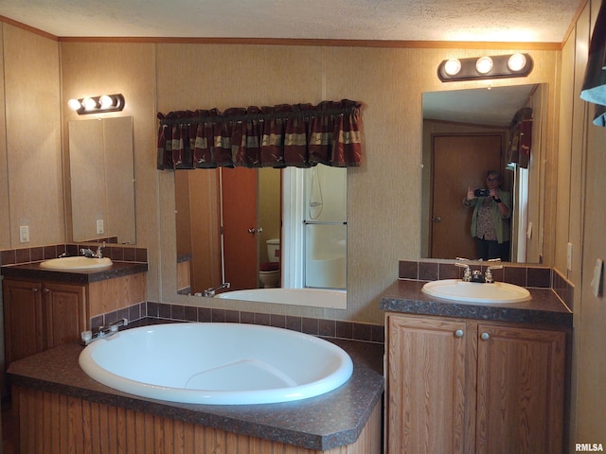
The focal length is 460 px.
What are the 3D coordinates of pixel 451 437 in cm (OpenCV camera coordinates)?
(65, 93, 201)

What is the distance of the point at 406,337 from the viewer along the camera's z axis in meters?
2.05

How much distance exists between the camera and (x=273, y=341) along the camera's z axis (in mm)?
2641

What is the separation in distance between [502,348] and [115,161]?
2723mm

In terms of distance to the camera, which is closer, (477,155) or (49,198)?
(477,155)

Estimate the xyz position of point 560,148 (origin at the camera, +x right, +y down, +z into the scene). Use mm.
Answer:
(1224, -377, 2168)

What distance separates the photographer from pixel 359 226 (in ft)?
8.63

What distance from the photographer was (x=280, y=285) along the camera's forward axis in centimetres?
287

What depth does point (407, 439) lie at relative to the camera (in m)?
2.07

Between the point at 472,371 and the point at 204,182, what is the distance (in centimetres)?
198

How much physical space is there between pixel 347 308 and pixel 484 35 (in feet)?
5.36

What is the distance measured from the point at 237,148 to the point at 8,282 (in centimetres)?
178

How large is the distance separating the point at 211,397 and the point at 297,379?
29.0 inches

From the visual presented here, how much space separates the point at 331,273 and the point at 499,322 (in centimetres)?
105

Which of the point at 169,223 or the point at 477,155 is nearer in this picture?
the point at 477,155

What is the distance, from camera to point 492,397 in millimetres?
1948

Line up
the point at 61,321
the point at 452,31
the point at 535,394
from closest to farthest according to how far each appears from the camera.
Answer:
the point at 535,394 → the point at 452,31 → the point at 61,321

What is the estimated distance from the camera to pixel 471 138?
2.45m

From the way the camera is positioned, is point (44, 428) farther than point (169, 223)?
No

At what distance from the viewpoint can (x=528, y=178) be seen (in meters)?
2.37

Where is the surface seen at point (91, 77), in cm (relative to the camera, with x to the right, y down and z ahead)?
(-152, -108, 326)

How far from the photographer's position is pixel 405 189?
2535mm

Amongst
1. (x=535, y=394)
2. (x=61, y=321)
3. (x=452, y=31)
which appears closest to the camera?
(x=535, y=394)
